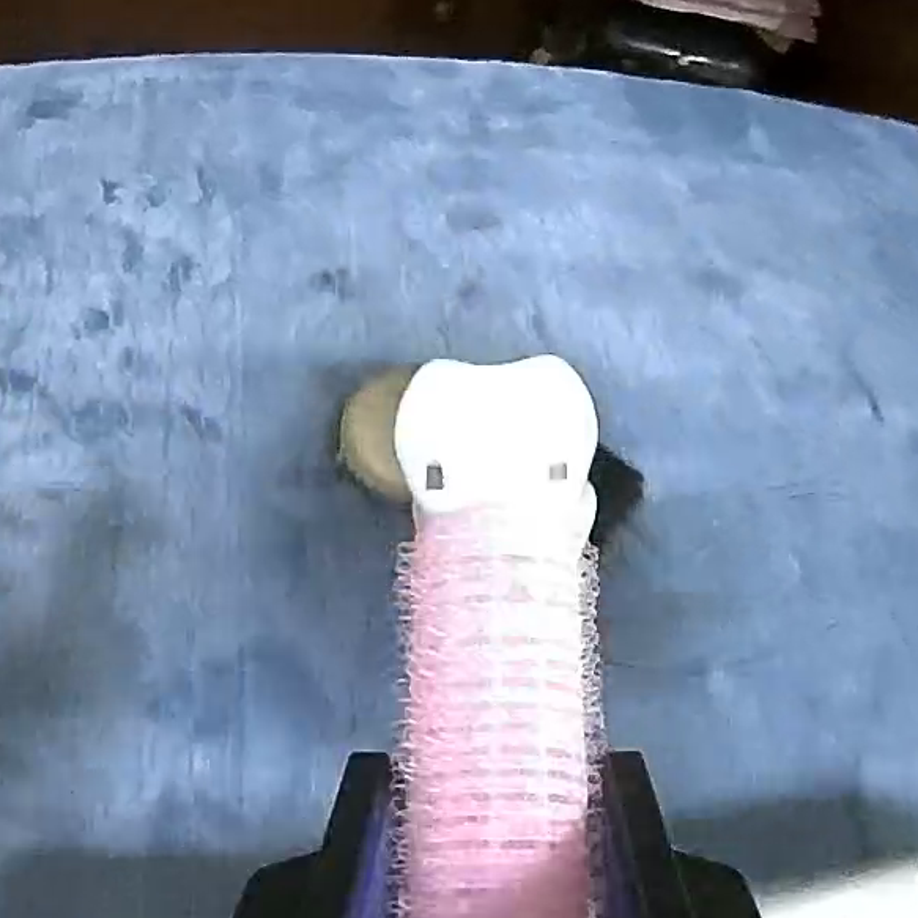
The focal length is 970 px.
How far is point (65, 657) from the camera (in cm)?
29.2
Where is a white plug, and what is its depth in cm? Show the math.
Pixel: (482, 432)
Opposite edges: (393, 440), (595, 450)
Size in pixels = sqrt((595 - 393)**2 + (450 - 440)**2) = 202 px
True size ~ 2.6 cm
Depth = focal length * true size / size in pixels = 970 * 2.6 / 202 = 12.5 cm
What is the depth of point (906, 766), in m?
0.32
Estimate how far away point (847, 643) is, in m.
0.34
